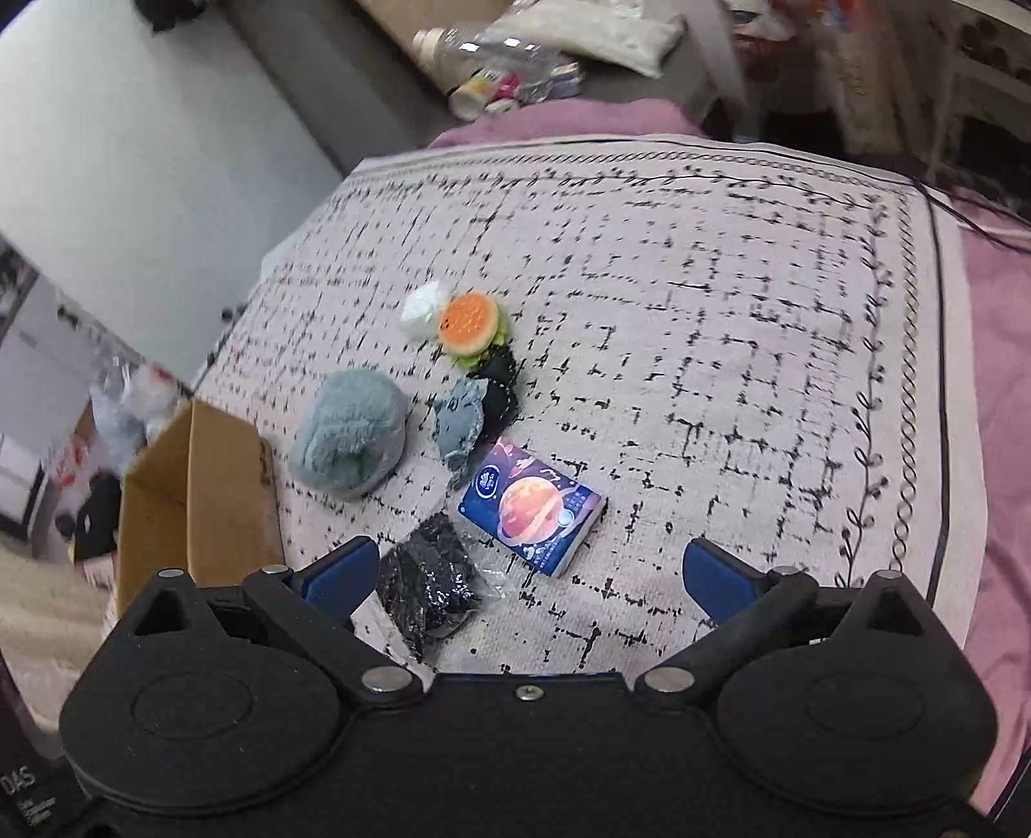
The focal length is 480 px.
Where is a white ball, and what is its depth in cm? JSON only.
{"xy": [423, 309], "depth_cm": 36.8}
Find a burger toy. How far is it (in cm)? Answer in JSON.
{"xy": [470, 321], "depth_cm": 33.9}
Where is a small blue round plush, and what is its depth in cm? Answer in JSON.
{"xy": [350, 431], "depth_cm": 29.1}
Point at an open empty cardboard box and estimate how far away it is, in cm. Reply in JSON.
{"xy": [192, 496], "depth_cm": 28.0}
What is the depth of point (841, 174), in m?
0.307
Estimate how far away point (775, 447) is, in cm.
25.0
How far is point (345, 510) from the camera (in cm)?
34.2
